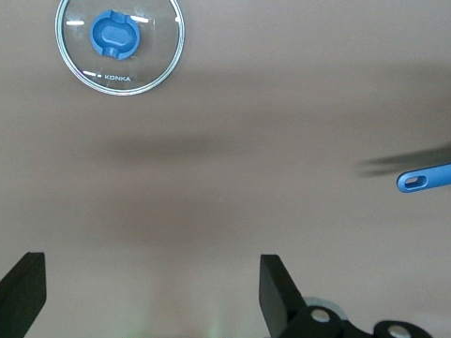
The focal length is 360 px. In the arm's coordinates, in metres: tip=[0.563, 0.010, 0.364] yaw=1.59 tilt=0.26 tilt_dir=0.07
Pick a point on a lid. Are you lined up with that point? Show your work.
Lid: at (119, 29)
Spot straight below the gripper: (165, 80)
Offset right in the image ≈ -0.055 m
Offset up in the image ≈ 0.074 m
Image right, in the arm's axes = (cos(yaw), sin(yaw)) = (cos(1.59), sin(1.59)) = (-0.019, 1.000)
Image up, in the arm's axes = (-sin(yaw), cos(yaw)) = (-1.000, -0.019)
Move = offset right × image right + offset up × image up = -0.055 × (-0.019, 1.000) + 0.074 × (-1.000, -0.019) = (-0.073, -0.056) m
Target = tip + move = (0.563, 0.010) + (-0.073, -0.056) = (0.490, -0.046) m
Length of the move = √((-0.073)² + (-0.056)²) = 0.092 m
Lined up (within 0.02 m)? 0.092 ≥ 0.02, so no
